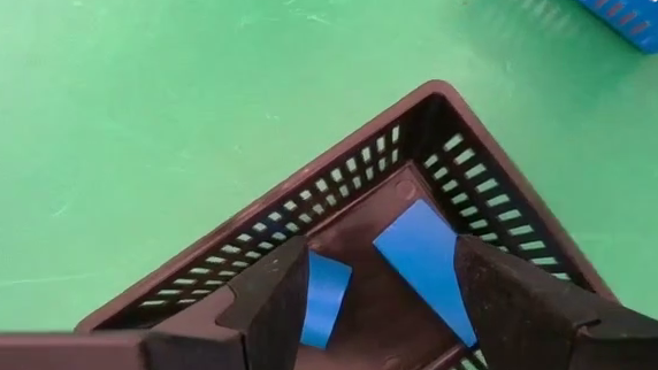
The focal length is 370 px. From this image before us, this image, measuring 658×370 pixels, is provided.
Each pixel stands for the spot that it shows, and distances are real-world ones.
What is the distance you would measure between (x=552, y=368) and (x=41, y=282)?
221 mm

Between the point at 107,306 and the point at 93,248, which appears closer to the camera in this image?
the point at 107,306

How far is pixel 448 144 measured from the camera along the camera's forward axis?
0.16m

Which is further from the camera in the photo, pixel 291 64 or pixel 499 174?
pixel 291 64

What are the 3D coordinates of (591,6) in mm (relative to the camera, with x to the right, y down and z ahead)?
(131, -89, 179)

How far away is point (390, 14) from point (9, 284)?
0.23 meters

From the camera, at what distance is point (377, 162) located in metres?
0.16

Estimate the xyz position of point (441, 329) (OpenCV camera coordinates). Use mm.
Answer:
(53, 68, 171)

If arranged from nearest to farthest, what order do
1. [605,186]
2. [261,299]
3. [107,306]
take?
[261,299] < [107,306] < [605,186]

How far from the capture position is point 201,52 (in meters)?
0.20

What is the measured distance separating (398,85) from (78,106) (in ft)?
0.55

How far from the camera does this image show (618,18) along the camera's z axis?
0.17 metres

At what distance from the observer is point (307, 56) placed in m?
0.20

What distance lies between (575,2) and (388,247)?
6.46 inches

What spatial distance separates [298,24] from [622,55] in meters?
0.17

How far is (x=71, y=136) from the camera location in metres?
0.20

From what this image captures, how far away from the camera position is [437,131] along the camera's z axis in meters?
0.15

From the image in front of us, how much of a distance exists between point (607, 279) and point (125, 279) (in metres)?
0.23

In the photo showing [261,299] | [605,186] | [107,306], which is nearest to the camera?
[261,299]

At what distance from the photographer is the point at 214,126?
0.635ft

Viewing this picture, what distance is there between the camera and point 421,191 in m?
0.18

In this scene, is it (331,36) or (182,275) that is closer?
(182,275)

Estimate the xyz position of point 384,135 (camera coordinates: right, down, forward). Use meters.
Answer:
(0.021, -0.018, 0.137)
